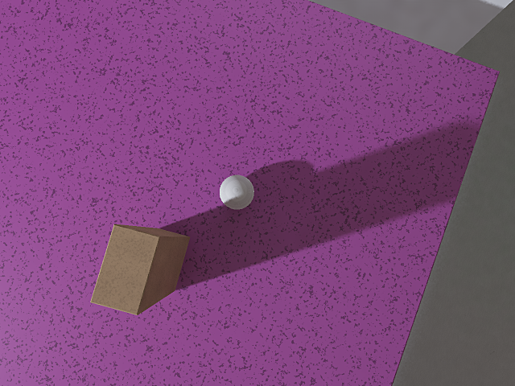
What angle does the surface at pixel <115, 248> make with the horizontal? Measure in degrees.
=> approx. 0°
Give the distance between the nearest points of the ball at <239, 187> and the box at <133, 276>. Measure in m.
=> approx. 0.06 m
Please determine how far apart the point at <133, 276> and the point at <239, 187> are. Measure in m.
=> approx. 0.17 m
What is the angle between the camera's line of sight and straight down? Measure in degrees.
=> approx. 6°
